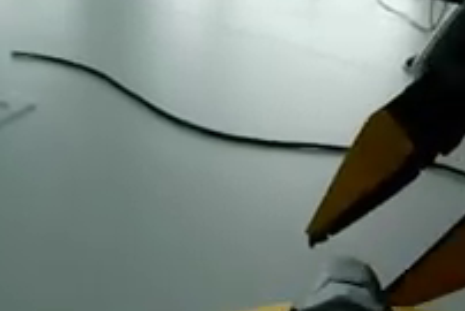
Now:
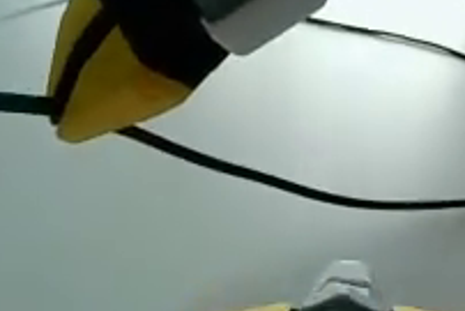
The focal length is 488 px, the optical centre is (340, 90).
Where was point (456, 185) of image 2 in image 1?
out of view
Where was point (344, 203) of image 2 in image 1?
out of view
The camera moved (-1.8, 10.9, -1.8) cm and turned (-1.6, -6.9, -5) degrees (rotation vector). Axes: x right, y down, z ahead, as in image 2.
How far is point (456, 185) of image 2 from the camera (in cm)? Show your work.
In image 1: out of view, so can't triangulate
Depth ≈ 36.9 cm
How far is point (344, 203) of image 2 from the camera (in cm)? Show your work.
In image 1: out of view, so can't triangulate
Depth ≈ 32.3 cm
